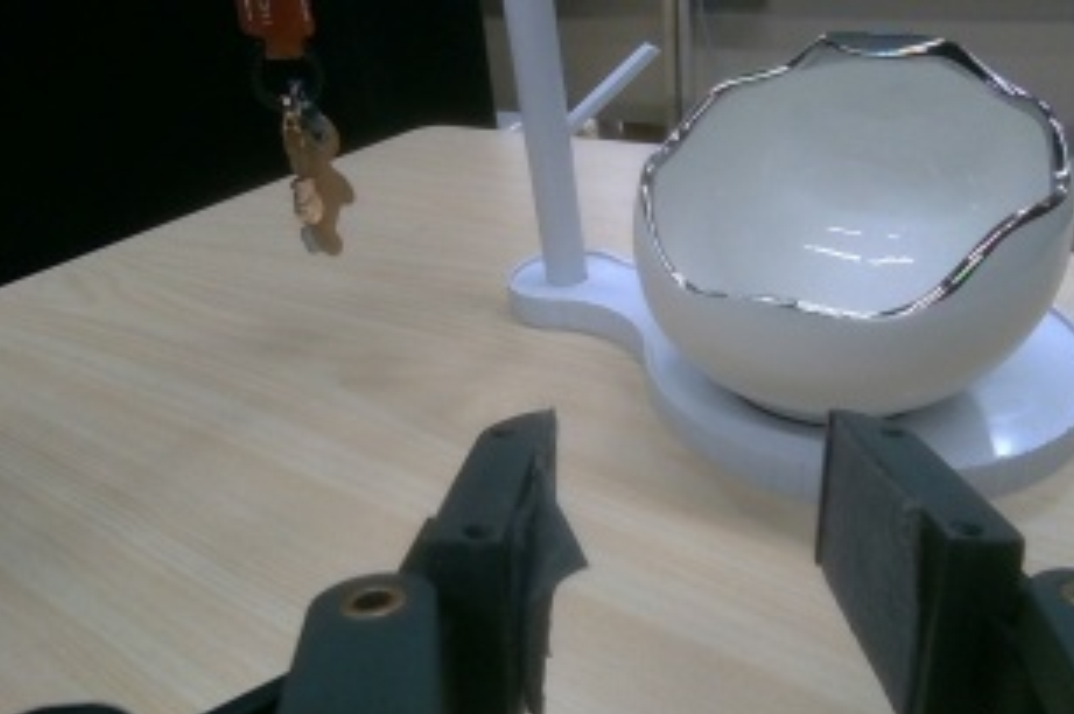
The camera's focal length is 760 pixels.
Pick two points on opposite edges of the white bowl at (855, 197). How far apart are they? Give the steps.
True span ≈ 12.2 cm
Edge pixels: (638, 227), (1072, 227)
Span in the image = 1072 - 638 = 434 px
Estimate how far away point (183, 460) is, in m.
0.291
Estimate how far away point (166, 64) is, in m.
0.914
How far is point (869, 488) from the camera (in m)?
0.087
